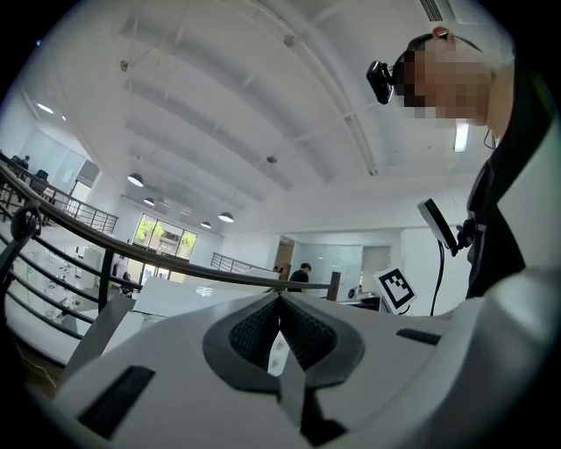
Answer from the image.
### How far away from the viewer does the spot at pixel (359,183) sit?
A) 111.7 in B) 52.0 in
A

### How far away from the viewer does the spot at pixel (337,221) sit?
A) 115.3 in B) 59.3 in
A

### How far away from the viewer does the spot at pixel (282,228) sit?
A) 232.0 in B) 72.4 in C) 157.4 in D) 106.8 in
C

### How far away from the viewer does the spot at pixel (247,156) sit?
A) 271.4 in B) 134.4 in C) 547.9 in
B

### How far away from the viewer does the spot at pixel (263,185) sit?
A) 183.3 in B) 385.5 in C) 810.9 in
A

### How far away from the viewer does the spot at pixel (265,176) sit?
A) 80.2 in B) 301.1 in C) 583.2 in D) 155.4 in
D

